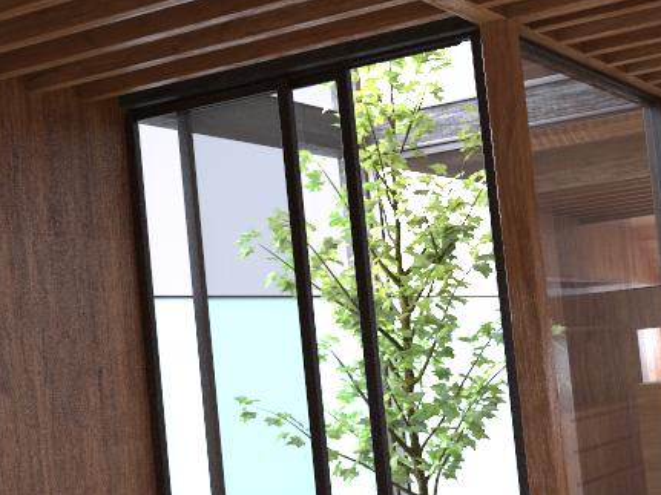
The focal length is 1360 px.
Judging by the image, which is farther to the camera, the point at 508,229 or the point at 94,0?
the point at 508,229

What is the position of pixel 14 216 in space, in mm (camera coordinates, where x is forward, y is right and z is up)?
(4803, -1125, 109)

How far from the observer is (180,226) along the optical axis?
5311 millimetres

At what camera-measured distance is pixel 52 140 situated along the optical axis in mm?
5043

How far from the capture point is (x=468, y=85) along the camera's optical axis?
22.9 feet

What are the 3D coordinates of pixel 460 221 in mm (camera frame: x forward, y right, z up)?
(6314, 600, 120)

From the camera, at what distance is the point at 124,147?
5.42 m

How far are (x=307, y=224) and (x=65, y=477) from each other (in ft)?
4.21

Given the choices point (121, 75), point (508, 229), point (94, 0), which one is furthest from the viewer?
point (121, 75)

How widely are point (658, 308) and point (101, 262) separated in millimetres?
2500

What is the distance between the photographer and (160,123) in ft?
17.6

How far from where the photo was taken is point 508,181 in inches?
182

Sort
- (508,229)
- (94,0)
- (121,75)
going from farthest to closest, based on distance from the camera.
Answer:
(121,75), (508,229), (94,0)

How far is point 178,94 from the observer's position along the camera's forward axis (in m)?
5.29

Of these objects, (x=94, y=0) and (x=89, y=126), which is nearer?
(x=94, y=0)

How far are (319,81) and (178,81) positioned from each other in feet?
1.95

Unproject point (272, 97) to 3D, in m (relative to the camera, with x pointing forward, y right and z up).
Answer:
(5.12, -0.22, 0.56)

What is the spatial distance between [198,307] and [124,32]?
127 cm

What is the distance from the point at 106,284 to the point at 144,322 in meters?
0.25

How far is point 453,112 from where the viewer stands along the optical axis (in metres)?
7.02

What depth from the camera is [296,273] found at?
16.5 feet

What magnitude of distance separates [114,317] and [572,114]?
196cm
